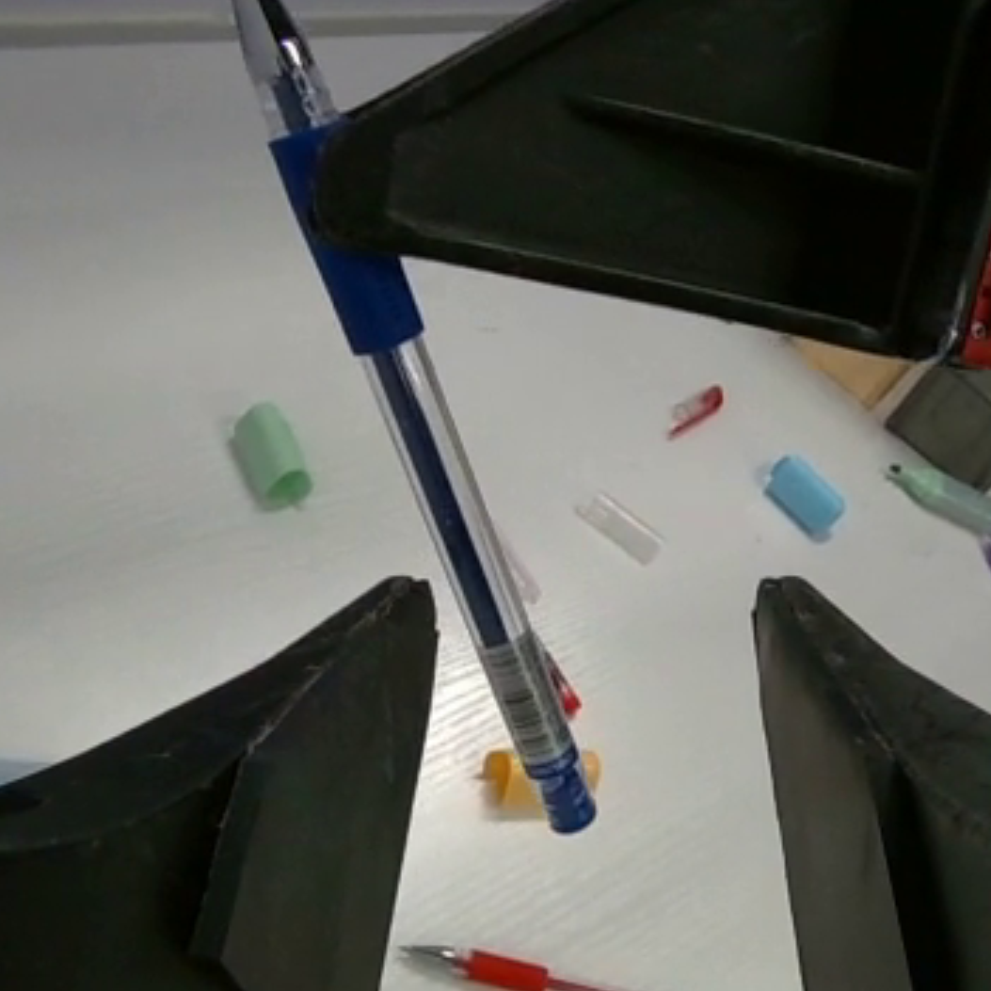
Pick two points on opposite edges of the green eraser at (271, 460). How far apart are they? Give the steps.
Real size ~ 4.3 cm
Opposite edges: (248, 413), (293, 504)
Size in pixels = sqrt((293 - 248)**2 + (504 - 413)**2) = 102 px
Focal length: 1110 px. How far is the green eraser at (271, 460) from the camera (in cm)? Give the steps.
Distance = focal length * real size / size in pixels = 1110 * 4.3 / 102 = 46.8 cm
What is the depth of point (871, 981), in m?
0.08
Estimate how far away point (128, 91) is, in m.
0.58
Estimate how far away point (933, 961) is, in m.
0.06
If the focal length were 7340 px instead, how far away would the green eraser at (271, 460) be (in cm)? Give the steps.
Distance = focal length * real size / size in pixels = 7340 * 4.3 / 102 = 309.4 cm
